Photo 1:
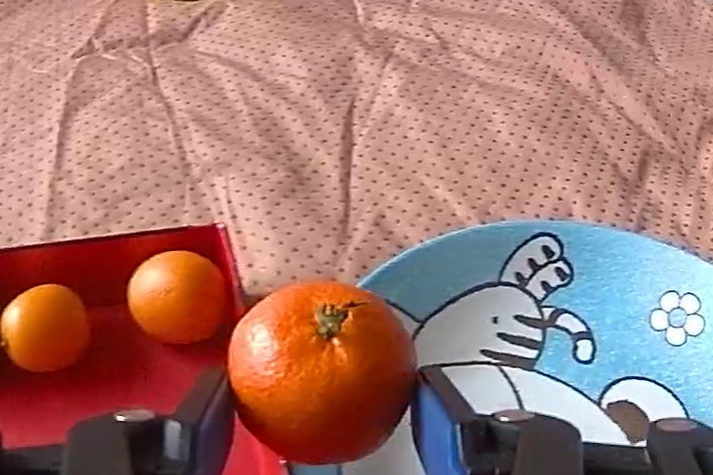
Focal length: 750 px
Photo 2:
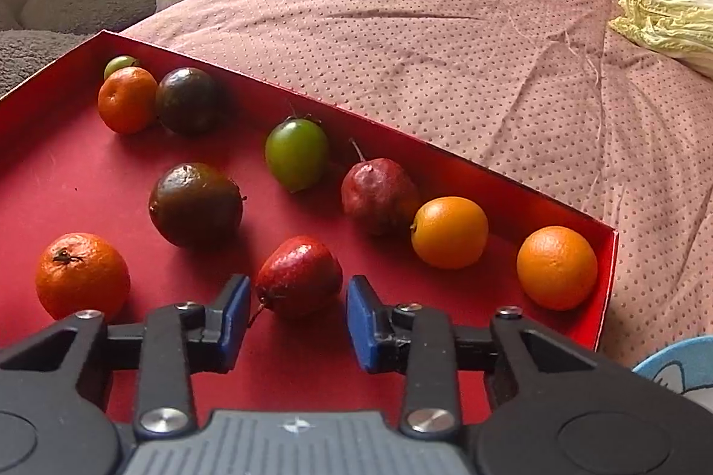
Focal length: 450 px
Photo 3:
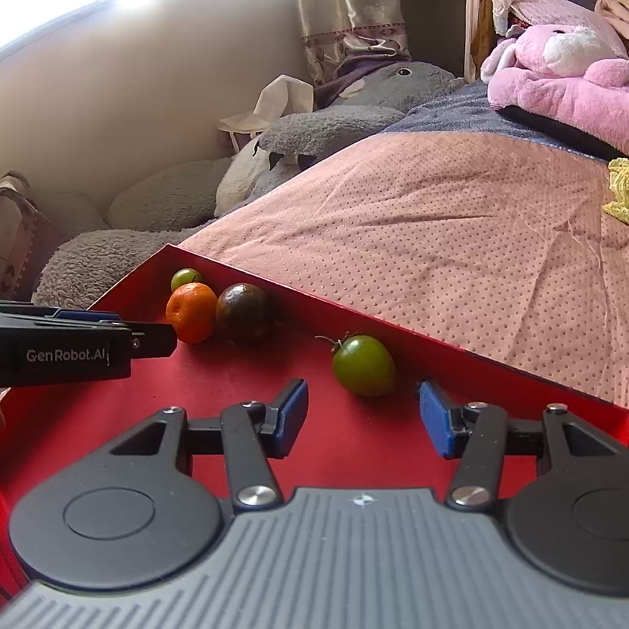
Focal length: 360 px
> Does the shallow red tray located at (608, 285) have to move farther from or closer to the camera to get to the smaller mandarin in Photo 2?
farther
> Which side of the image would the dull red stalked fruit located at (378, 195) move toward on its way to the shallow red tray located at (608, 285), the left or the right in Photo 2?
right
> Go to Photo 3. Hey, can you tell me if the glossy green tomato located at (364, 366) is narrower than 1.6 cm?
nope
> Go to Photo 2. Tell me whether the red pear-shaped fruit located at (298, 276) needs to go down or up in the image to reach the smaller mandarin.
up
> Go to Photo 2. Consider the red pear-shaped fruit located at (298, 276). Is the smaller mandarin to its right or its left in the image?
left
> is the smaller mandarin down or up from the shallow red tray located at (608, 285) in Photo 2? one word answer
up
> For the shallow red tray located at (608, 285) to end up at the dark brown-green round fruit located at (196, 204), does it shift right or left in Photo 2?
left
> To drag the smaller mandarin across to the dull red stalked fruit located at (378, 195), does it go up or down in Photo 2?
down
